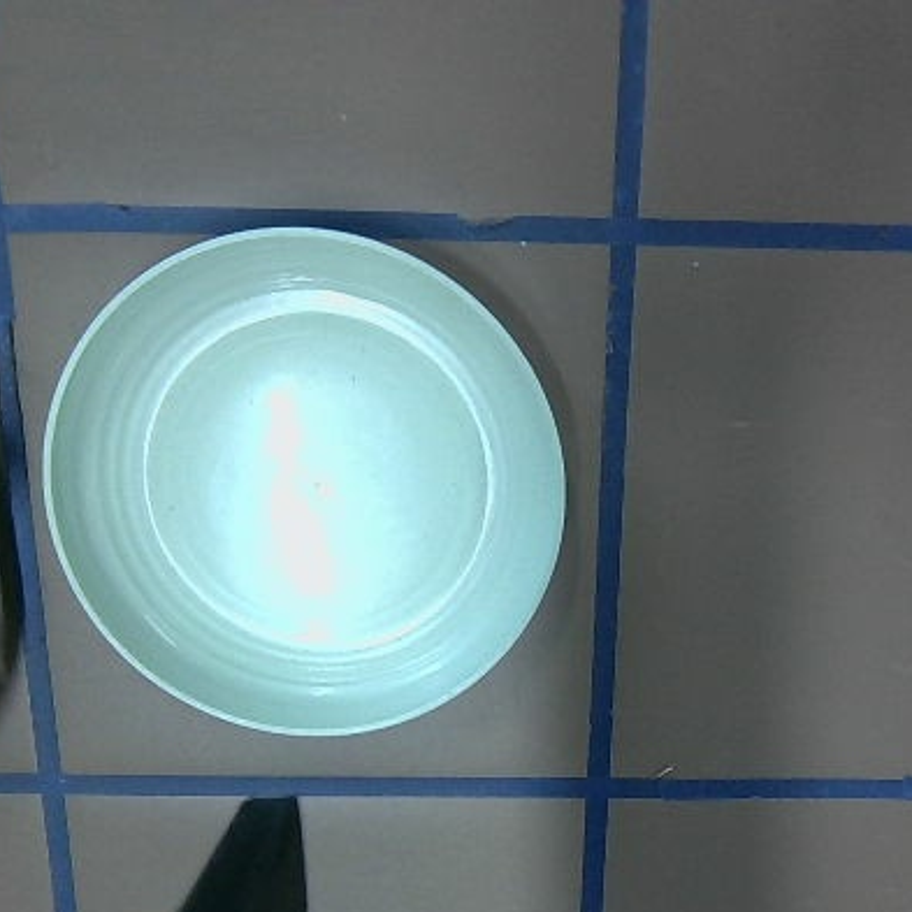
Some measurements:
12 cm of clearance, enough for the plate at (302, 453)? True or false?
False
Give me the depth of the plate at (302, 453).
Approximately 425 mm
